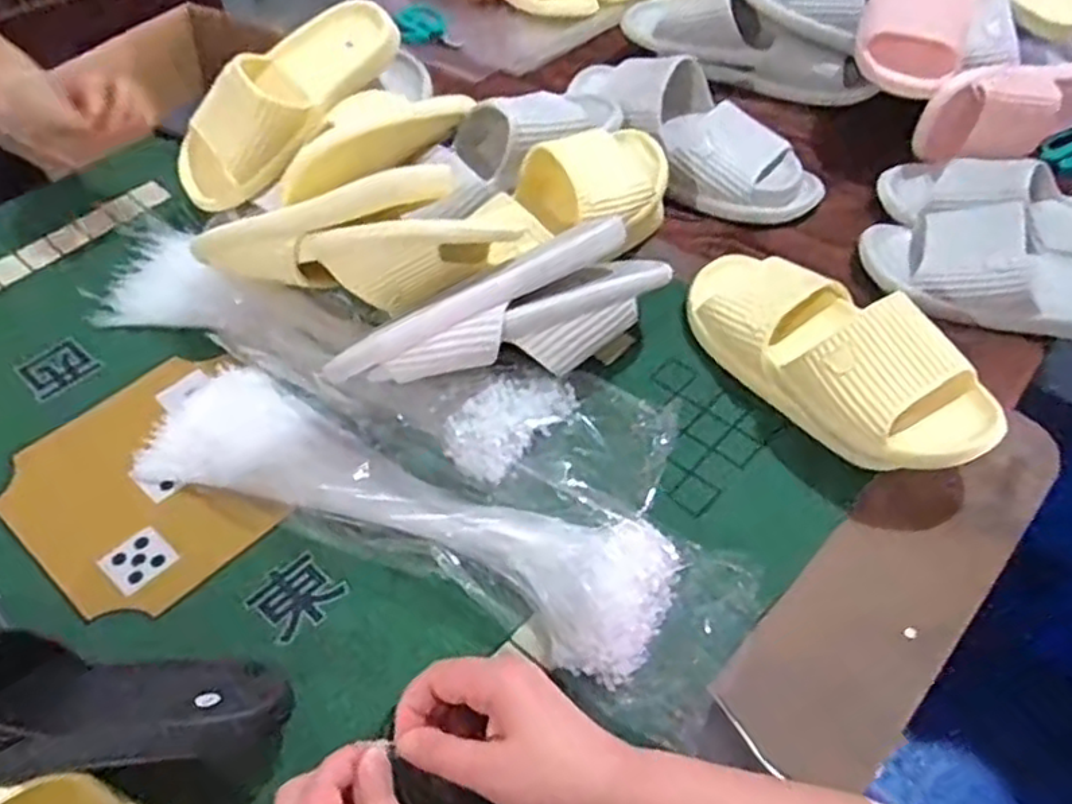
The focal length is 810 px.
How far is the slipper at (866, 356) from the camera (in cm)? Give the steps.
Edges: (717, 257), (981, 457)
True span across the view ≈ 25.8 cm
Apparent span = √((981 - 717)² + (457 - 257)²) = 331 px
Distance = focal length · true span / apparent span = 810 · 25.8 / 331 = 63.1 cm
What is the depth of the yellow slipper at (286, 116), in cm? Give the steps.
Edges: (373, 1), (186, 193)
True span across the view ≈ 24.9 cm
Apparent span = √((373 - 186)² + (193 - 1)²) = 268 px
Distance = focal length · true span / apparent span = 810 · 24.9 / 268 = 75.3 cm
